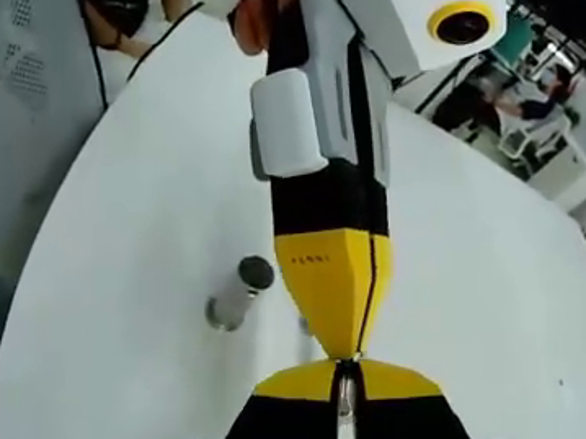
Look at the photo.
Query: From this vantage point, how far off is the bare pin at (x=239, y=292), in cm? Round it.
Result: About 18 cm from the camera.
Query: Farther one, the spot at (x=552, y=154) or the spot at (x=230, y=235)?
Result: My answer is the spot at (x=552, y=154).
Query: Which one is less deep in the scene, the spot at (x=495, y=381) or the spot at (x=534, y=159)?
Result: The spot at (x=495, y=381) sits closer.
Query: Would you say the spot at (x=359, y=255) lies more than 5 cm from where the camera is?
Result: Yes
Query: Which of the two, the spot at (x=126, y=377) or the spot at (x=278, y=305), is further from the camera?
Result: I think the spot at (x=278, y=305).
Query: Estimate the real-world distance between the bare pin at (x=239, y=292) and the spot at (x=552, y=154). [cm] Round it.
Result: Estimated: 379 cm.
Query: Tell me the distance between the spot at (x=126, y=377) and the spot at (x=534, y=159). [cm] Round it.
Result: It's about 385 cm.
